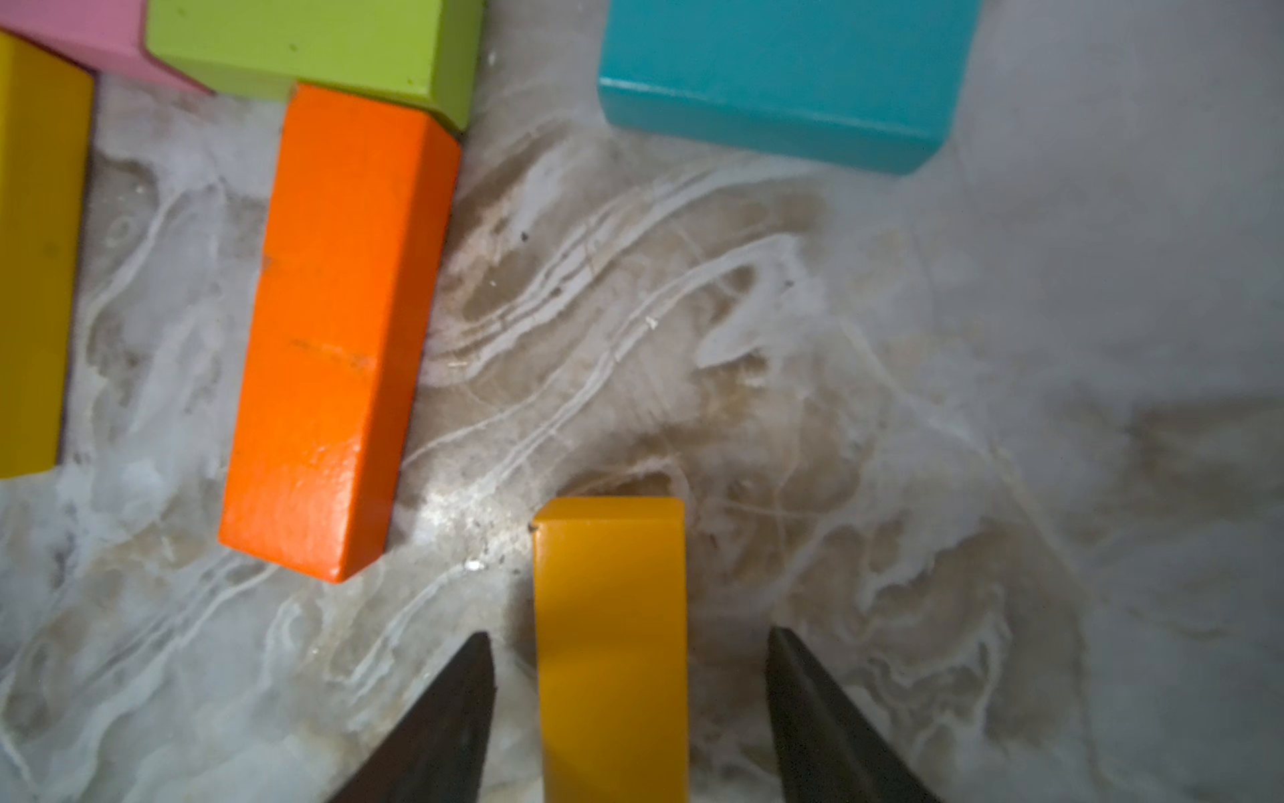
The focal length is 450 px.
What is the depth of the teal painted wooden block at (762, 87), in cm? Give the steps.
Actual size ≈ 5.9 cm
Edge pixels: (598, 87), (959, 87)
Size in pixels = 959 − 598 = 361 px
Distance from the camera = focal length × actual size ÷ size in pixels = 450 × 5.9 ÷ 361 = 7.4 cm
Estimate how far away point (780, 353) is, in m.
0.092
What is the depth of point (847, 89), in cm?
7.5
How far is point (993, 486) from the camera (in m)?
0.089
